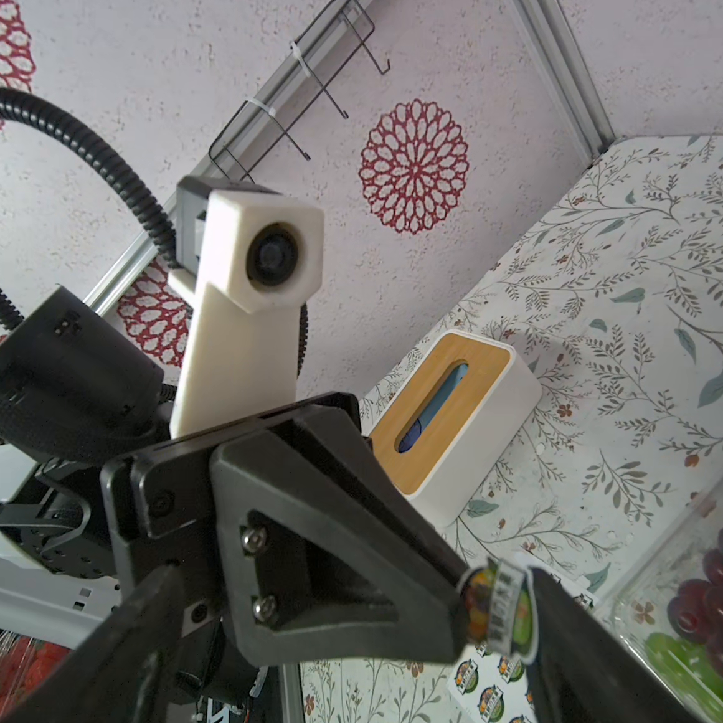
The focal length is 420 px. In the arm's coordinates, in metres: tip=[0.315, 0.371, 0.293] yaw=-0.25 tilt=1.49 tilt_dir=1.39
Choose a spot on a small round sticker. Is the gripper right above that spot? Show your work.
Small round sticker: at (502, 604)
Going straight down, the gripper lands at: (388, 618)
Error right in the image: about 0.027 m
Error up in the image: about -0.004 m
Image right, in the arm's axes = (cos(yaw), sin(yaw)) = (cos(-0.25), sin(-0.25)) = (0.969, -0.247)
Image up, in the arm's axes = (-sin(yaw), cos(yaw)) = (0.247, 0.969)
Move = error right * image right + error up * image up = 0.027 * (0.969, -0.247) + (-0.004) * (0.247, 0.969) = (0.025, -0.011) m
Target = tip + move = (0.315, 0.371) + (0.025, -0.011) = (0.340, 0.360) m
Distance to move = sqrt(0.025^2 + (-0.011)^2) = 0.027 m
Lined up (within 0.02 m)? 0.027 >= 0.02, so no
